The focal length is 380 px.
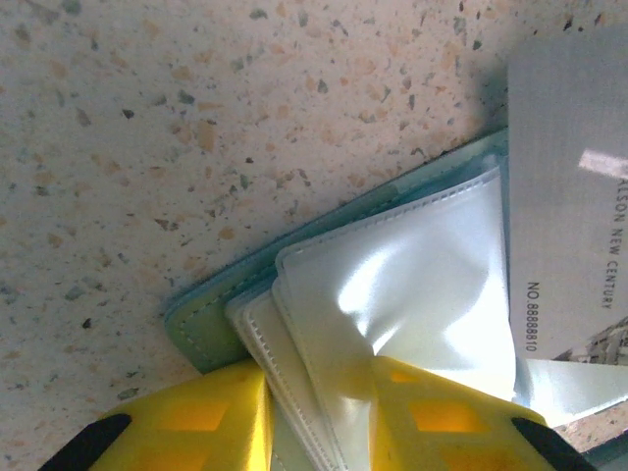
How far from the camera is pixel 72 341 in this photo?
0.076 m

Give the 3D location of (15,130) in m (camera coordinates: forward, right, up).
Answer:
(0.061, -0.048, 0.017)

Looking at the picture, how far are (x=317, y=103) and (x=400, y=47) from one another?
21mm

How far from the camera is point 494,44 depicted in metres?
0.084

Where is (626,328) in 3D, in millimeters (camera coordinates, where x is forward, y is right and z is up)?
(98, 81, -24)

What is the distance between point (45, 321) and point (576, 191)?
0.114 meters

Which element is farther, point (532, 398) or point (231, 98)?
point (532, 398)

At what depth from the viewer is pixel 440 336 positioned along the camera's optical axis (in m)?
0.093

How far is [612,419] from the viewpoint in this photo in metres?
0.172

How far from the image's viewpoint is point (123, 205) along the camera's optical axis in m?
0.070

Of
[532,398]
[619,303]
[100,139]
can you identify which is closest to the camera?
[100,139]

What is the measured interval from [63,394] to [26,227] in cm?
3.8

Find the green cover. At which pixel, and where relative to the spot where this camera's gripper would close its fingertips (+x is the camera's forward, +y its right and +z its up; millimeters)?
[207,323], offset (-11, -24, 15)

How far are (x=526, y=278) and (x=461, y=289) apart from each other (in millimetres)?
20

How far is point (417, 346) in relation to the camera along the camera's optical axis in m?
0.092

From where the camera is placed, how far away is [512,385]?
112mm

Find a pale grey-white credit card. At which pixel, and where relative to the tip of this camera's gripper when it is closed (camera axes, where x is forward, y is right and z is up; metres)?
[570, 177], offset (-0.009, 0.056, 0.047)

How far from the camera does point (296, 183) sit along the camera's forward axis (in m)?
0.080

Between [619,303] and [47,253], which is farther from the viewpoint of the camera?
[619,303]
